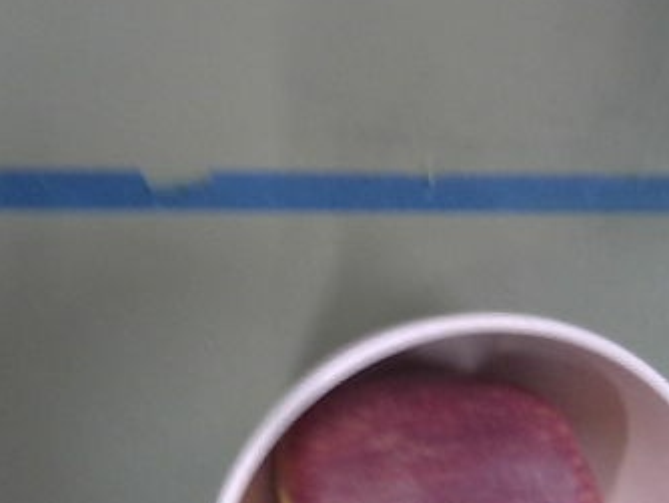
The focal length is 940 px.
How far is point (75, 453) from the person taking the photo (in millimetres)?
238

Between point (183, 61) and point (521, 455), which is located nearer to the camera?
point (521, 455)

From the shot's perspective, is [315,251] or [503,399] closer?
[503,399]

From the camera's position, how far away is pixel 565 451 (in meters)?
0.20

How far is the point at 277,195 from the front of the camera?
0.773 feet

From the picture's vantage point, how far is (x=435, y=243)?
24.2 cm

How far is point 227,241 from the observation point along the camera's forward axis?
236 millimetres

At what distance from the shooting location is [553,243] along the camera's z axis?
24.5 cm

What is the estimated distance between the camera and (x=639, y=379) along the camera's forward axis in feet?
0.65

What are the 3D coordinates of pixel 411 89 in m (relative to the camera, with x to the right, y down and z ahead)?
(0.019, -0.040, 0.236)

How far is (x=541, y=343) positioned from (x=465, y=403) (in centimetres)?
2.7

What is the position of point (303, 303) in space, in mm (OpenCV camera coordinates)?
(-8, 13, 240)

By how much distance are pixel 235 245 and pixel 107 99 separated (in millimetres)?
46

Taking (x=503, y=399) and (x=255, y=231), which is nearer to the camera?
(x=503, y=399)

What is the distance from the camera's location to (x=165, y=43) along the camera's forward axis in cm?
22.8

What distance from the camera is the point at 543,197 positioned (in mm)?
243

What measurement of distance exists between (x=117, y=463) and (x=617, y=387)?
0.13m

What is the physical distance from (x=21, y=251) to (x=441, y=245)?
10.4 cm

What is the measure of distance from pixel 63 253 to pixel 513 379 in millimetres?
114

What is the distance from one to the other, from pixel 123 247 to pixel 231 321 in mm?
32

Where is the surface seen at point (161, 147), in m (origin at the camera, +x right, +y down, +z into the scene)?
(-0.042, -0.025, 0.231)
